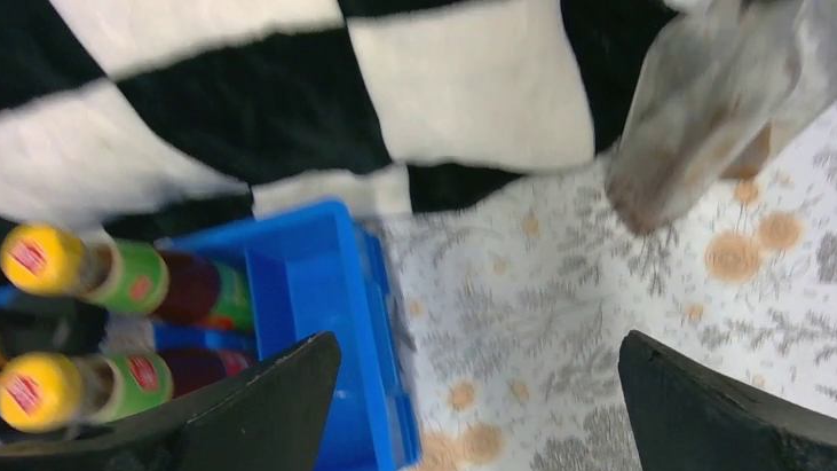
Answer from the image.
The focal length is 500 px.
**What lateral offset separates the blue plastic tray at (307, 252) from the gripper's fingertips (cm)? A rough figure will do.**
14 centimeters to the left

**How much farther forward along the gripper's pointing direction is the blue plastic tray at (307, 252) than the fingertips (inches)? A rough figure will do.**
8 inches

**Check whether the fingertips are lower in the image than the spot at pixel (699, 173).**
yes

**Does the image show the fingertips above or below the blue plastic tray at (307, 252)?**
below

